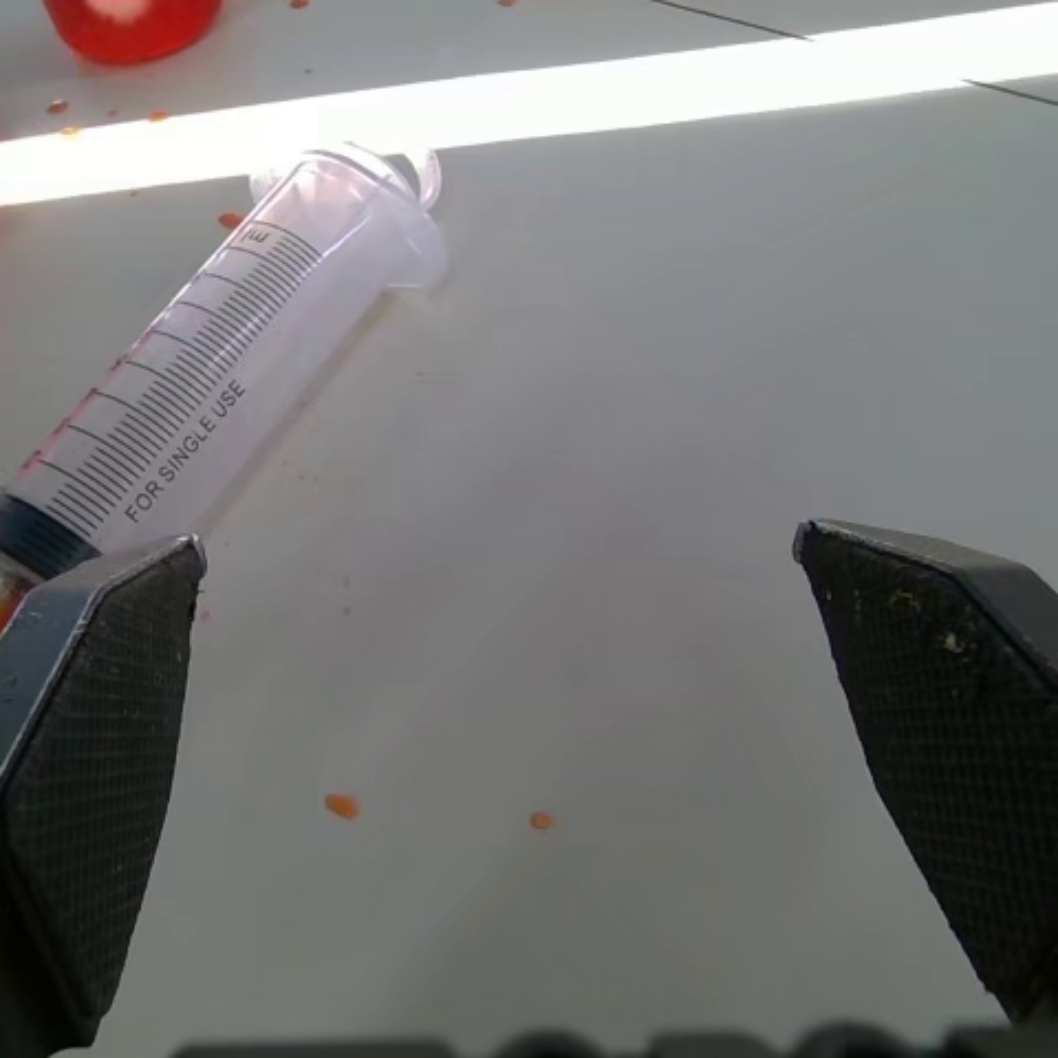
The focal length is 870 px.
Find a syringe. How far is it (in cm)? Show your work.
Location: (155, 441)
Edge pixels: (109, 375), (226, 489)
Apparent size = √((226 − 109)² + (489 − 375)²) = 163 px
Real size ≈ 3.6 cm
Distance = focal length × real size ÷ apparent size = 870 × 3.6 ÷ 163 = 19.2 cm
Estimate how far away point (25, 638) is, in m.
0.07
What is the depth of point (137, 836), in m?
0.08
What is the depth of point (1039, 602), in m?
0.07
